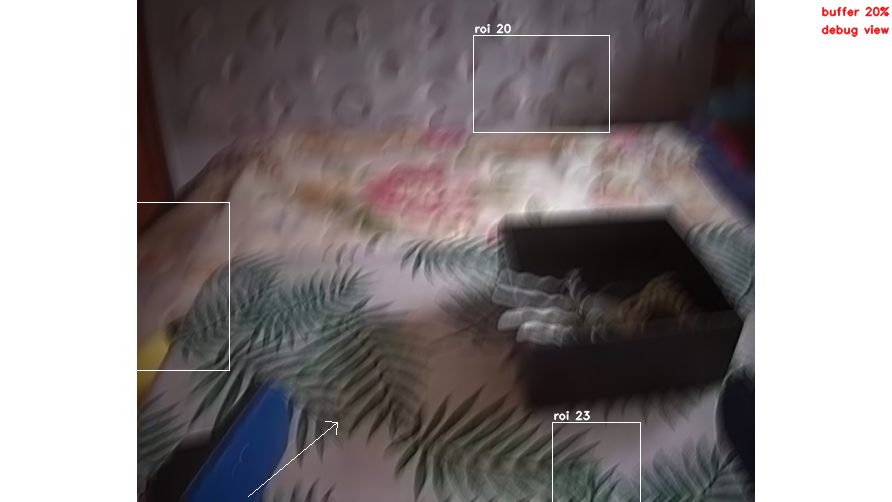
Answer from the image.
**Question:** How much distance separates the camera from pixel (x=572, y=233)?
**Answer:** 37.1 cm

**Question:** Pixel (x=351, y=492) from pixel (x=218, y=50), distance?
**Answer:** 214.8 cm

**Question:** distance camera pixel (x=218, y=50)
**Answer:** 196.2 cm

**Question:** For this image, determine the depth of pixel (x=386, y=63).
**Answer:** 204.8 cm

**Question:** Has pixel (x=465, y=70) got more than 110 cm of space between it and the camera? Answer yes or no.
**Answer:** yes

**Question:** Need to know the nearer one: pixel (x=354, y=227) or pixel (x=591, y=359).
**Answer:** pixel (x=591, y=359)

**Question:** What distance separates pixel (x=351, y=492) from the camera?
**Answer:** 25.5 cm

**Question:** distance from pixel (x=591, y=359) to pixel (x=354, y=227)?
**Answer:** 84.1 cm

